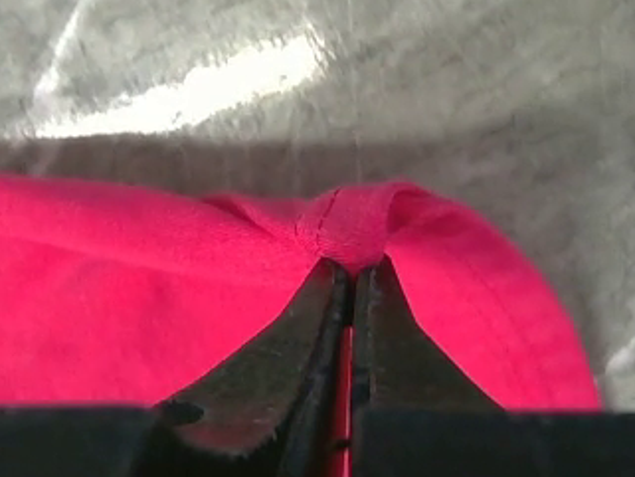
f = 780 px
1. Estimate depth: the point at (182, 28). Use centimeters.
about 21.8 centimeters
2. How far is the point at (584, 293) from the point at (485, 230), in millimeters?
about 32 millimeters
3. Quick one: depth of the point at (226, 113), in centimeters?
about 22.1 centimeters
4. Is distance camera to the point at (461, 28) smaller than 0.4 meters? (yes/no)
yes
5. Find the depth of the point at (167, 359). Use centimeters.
about 24.8 centimeters
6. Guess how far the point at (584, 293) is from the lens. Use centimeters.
about 20.9 centimeters
